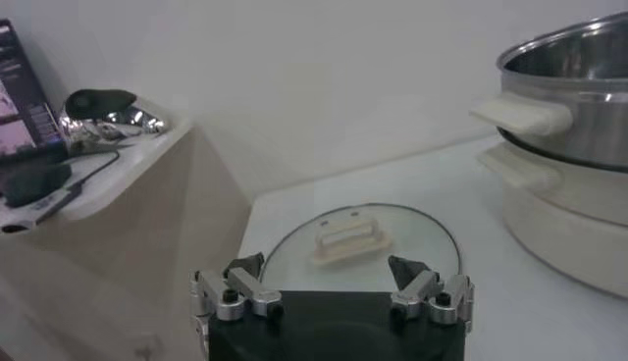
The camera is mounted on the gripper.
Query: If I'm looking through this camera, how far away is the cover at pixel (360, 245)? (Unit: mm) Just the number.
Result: 439
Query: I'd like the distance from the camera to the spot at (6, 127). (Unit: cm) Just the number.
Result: 64
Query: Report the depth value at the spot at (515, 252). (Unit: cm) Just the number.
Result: 40
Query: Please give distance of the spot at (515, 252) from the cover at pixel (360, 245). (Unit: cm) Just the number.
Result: 19
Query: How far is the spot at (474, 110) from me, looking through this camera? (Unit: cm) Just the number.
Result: 33
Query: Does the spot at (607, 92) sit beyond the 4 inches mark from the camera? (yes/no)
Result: yes
